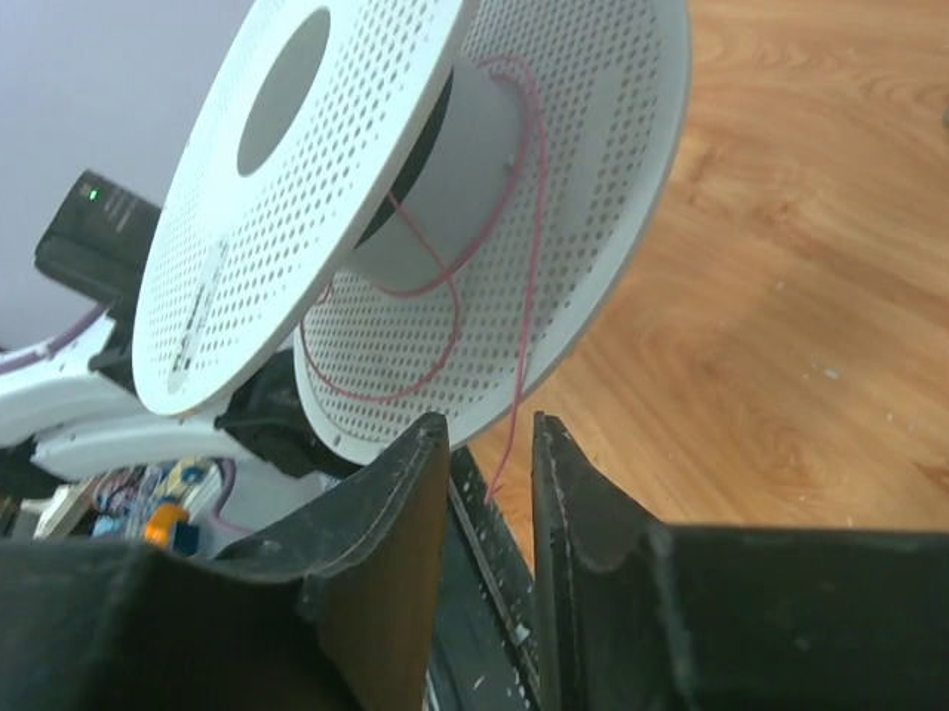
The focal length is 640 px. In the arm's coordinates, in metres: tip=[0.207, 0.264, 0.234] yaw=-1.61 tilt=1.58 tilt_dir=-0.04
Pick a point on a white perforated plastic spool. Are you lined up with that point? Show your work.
White perforated plastic spool: pixel (604, 48)
Where the gripper would land, going straight down: (831, 637)
Gap right in the image: about 0.057 m (measured in the arm's xy plane; from this camera angle, the point appears left of the landing spot)
Gap up in the image: about 0.089 m
Image right, in the arm's axes = (cos(yaw), sin(yaw)) = (cos(-1.61), sin(-1.61)) = (-0.039, -0.999)
Image up, in the arm's axes = (-sin(yaw), cos(yaw)) = (0.999, -0.039)
Move = gap right * image right + gap up * image up = 0.057 * (-0.039, -0.999) + 0.089 * (0.999, -0.039) = (0.087, -0.060) m
New position = tip + move = (0.207, 0.264) + (0.087, -0.060) = (0.294, 0.204) m
Length of the move = sqrt(0.087^2 + (-0.060)^2) = 0.106 m
Lined up (within 0.02 m)? 0.106 >= 0.02, so no
